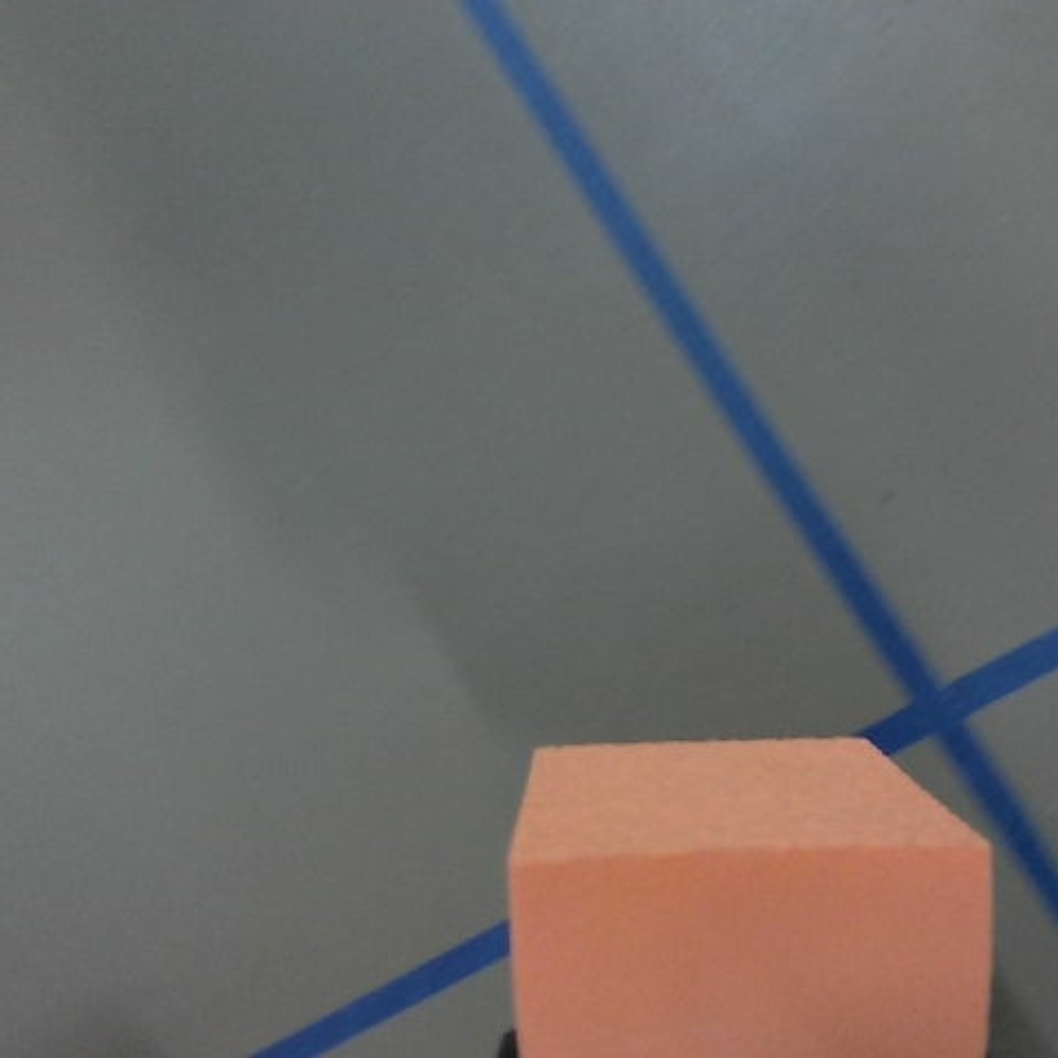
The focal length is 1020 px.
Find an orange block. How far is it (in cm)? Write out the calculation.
Position in the image: (724, 898)
Endpoints: (512, 898), (990, 898)
Apparent size = 990 - 512 = 478 px
Real size ≈ 6.6 cm
Depth = focal length * real size / apparent size = 1020 * 6.6 / 478 = 14.1 cm
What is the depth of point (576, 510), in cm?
29.6
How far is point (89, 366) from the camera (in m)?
0.32
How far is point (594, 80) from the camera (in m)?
0.29
